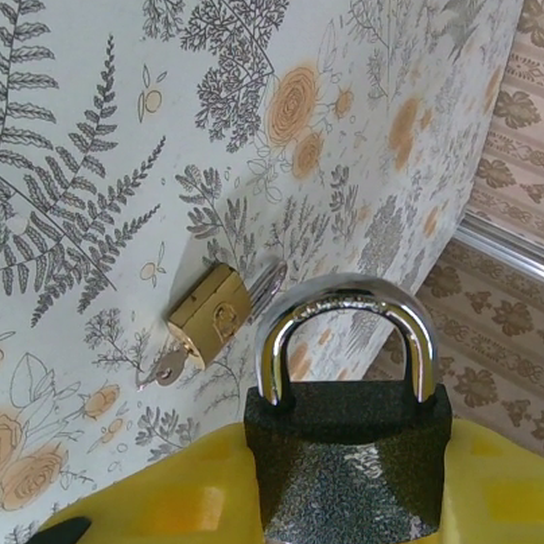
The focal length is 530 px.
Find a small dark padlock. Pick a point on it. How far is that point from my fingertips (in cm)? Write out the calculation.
Where the fingertips would meet: at (354, 452), depth ≈ 9.4 cm
Small dark padlock: at (349, 451), depth ≈ 8.1 cm
Forward = object depth − fingertip depth = 8.1 − 9.4 = -1.3 cm
Right of the fingertips ≈ -0.1 cm
Down from the fingertips ≈ -0.5 cm
Distance = √(forward² + right² + down²) = √((-1.3)² + (-0.1)² + (-0.5)²) = 1.4 cm
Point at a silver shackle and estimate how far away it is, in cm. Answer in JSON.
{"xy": [334, 292], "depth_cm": 7.9}
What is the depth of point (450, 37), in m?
0.411
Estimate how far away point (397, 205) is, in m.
0.511
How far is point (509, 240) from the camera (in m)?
0.944
